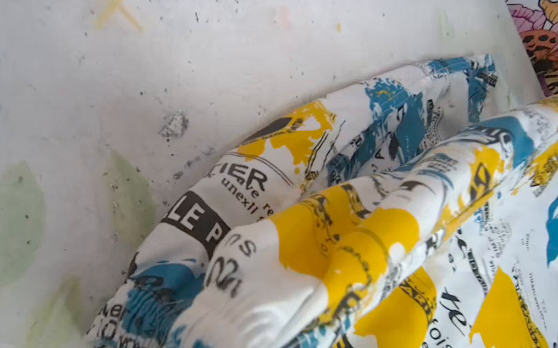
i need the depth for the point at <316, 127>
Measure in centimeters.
about 23.0 centimeters
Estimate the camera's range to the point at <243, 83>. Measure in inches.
about 9.0 inches
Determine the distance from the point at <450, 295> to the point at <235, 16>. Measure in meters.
about 0.189 meters
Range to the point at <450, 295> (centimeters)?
about 19.9 centimeters
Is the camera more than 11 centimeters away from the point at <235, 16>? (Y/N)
Y
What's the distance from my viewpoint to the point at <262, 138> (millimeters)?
about 210 millimeters
